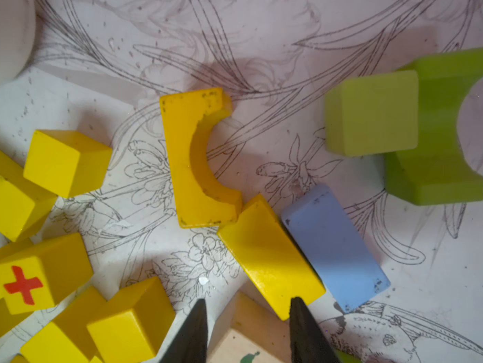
**Compared to the blue block at (321, 228), does the yellow arch block at (209, 205) lie to the left or the right in this wrist-camera image?**
left

**is the blue block at (321, 228) more than 1 cm across
Return a boolean.**
true

**To move the blue block at (321, 228) onto the spot where the small yellow block at (257, 241) is, which way and how far in camera left/right, up/down and forward/back? Measure in cm. Count left and up and forward as positive.**
(3.3, -0.7, 0.3)

